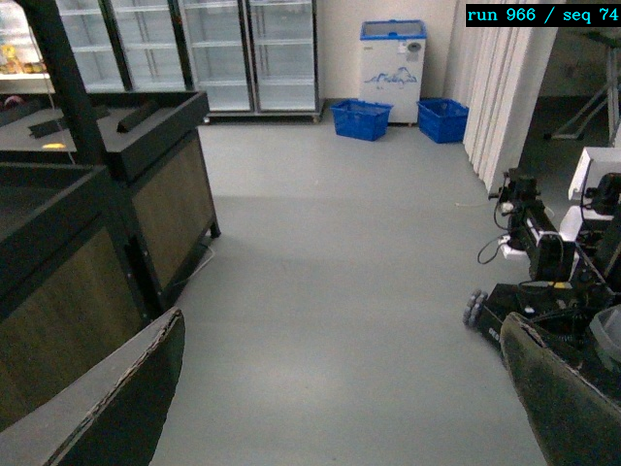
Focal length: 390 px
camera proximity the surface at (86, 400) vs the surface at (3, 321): the surface at (86, 400)
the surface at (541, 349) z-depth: 8.4cm
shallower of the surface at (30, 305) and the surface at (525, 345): the surface at (525, 345)
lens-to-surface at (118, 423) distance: 7.2cm
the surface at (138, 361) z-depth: 7.7cm
